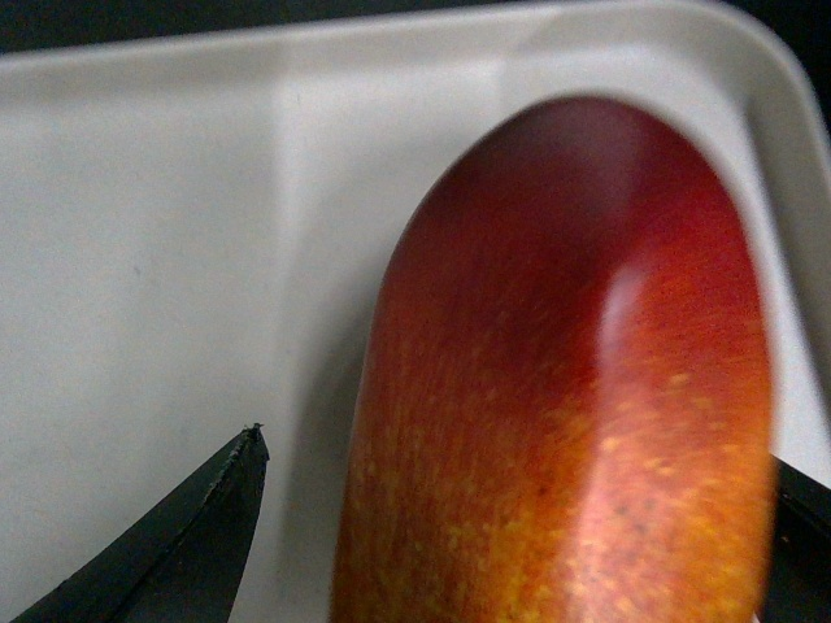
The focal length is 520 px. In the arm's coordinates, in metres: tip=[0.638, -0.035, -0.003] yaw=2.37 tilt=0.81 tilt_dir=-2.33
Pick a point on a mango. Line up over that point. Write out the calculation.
Mango: pixel (560, 388)
Going straight down, the gripper lands at: (473, 439)
Error right in the image ≈ 0.008 m
Error up in the image ≈ 0.002 m
Image right, in the arm's axes = (cos(yaw), sin(yaw)) = (cos(2.37), sin(2.37)) = (-0.717, 0.697)
Image up, in the arm's axes = (-sin(yaw), cos(yaw)) = (-0.697, -0.717)
Move = error right · image right + error up · image up = 0.008 · (-0.717, 0.697) + 0.002 · (-0.697, -0.717) = (-0.007, 0.004) m
Target = tip + move = (0.638, -0.035) + (-0.007, 0.004) = (0.631, -0.031) m
Length of the move = √((-0.007)² + 0.004²) = 0.008 m
Lined up to begin with (within 0.02 m)? 0.008 < 0.02, so yes
